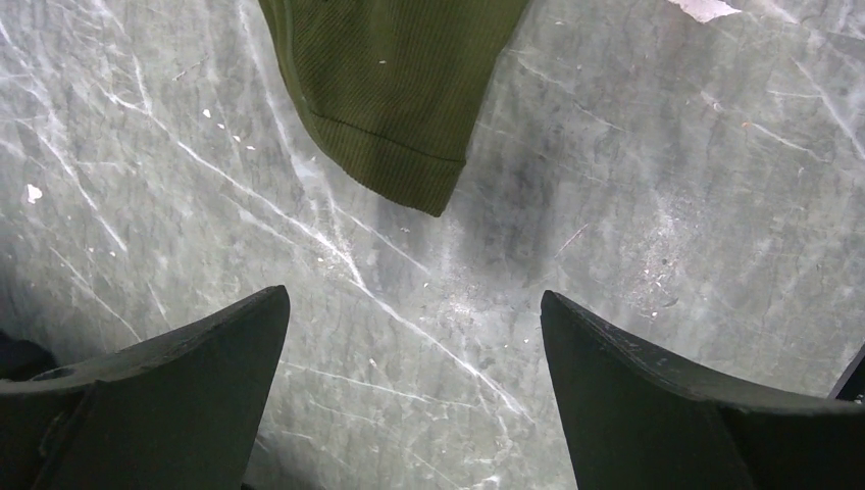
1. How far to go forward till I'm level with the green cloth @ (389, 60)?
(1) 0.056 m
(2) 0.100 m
(2) 0.100 m
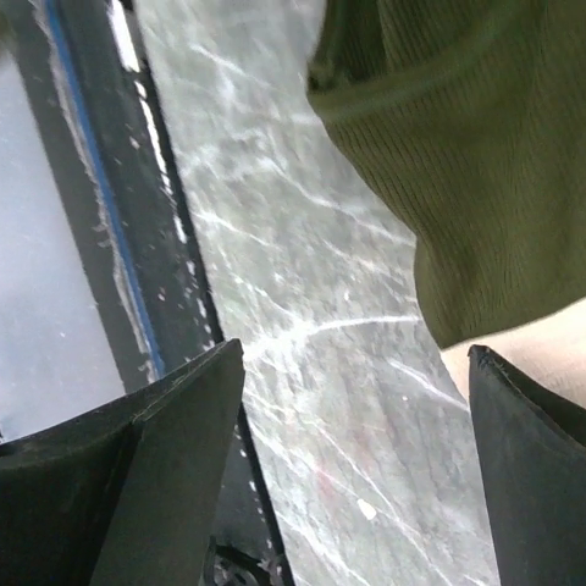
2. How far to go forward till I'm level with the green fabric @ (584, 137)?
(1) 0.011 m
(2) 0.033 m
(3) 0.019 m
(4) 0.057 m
(2) 0.033 m
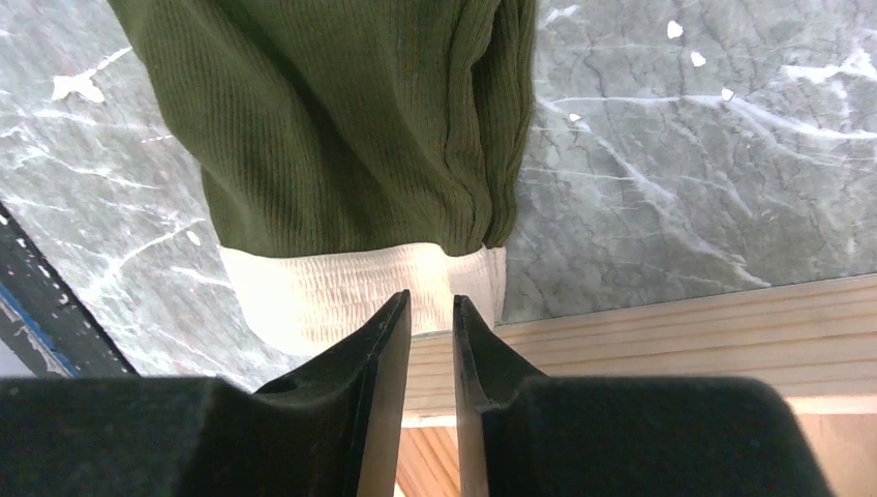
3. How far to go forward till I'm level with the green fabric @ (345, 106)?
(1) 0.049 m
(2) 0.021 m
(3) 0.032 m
(1) 0.049 m
